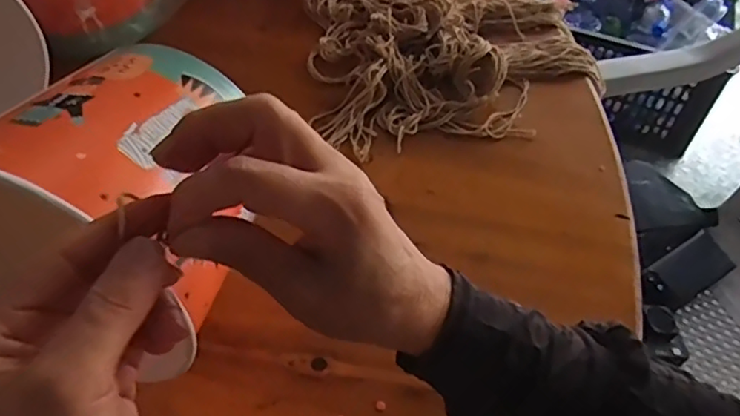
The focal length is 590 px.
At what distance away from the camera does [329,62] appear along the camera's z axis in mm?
548

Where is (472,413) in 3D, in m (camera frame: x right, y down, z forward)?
(0.051, 0.102, 0.293)

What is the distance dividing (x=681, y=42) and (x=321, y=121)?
1227 mm

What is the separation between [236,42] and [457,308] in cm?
39.5

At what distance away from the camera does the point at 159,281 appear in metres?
0.218

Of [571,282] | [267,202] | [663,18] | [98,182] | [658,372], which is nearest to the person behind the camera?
[267,202]

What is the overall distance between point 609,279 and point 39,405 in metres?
0.360

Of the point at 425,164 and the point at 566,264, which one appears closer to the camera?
the point at 566,264

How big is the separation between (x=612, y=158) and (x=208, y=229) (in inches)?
14.50

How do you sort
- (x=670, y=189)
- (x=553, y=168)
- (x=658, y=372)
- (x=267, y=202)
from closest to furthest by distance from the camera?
(x=267, y=202), (x=658, y=372), (x=553, y=168), (x=670, y=189)

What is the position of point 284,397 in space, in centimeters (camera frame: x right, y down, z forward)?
(-5.1, 11.3, 35.8)

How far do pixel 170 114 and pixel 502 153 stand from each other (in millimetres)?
270

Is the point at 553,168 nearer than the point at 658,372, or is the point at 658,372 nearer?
the point at 658,372

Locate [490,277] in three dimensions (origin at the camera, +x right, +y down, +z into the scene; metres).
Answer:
(0.085, 0.049, 0.413)

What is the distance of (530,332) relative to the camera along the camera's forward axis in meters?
0.279

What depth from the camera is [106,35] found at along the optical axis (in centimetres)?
52.9

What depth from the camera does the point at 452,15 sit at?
0.546 m

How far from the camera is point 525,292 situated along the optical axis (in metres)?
0.410

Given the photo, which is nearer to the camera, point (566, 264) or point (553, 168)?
point (566, 264)

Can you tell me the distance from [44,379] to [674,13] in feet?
5.408

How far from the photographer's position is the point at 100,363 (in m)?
0.193

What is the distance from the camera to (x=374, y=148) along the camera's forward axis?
1.585 feet

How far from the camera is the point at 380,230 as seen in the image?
9.30 inches
